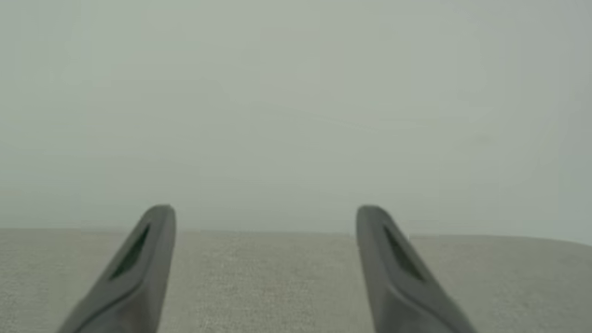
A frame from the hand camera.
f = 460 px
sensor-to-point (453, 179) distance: 653 millimeters.
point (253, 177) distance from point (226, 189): 44 millimeters.
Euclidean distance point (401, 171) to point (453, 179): 73 millimeters.
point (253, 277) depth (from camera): 397 millimeters.
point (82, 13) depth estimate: 584 millimeters.
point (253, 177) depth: 652 millimeters.
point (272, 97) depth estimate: 617 millimeters.
